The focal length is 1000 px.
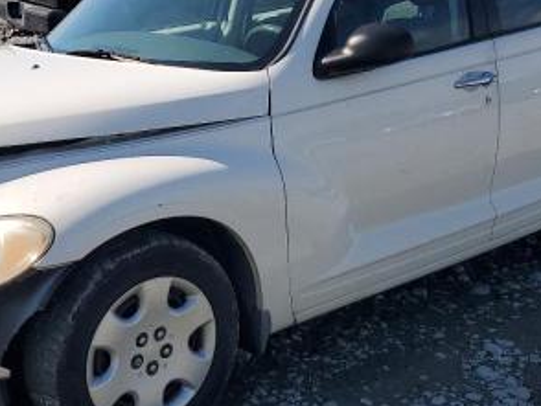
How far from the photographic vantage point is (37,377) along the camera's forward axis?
318 cm

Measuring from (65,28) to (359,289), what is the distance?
5.87ft

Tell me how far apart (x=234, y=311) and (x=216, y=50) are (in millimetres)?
1024

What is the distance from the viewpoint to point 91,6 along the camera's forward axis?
4.59 metres

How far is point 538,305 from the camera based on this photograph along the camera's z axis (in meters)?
4.84

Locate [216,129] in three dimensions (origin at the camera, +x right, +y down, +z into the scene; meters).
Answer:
(-0.19, -0.26, 3.56)

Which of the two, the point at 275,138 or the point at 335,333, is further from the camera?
the point at 335,333

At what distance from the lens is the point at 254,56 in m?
3.78

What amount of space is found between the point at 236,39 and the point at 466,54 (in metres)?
1.08

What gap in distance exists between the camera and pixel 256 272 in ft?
11.9

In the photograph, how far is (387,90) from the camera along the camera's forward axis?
399cm

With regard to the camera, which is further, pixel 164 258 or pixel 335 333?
pixel 335 333

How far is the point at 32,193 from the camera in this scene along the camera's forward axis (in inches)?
124

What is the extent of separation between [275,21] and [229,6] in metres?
0.28

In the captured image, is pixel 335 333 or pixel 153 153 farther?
pixel 335 333

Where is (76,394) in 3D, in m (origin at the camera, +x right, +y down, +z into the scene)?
(-0.62, 0.61, 3.19)

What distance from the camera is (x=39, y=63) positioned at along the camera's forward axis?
397 cm

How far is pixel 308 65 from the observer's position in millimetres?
3773

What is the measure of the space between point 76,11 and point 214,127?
1440mm

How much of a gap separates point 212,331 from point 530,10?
7.53ft

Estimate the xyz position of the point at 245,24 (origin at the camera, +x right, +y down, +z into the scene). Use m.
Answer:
(-0.10, -0.70, 3.93)
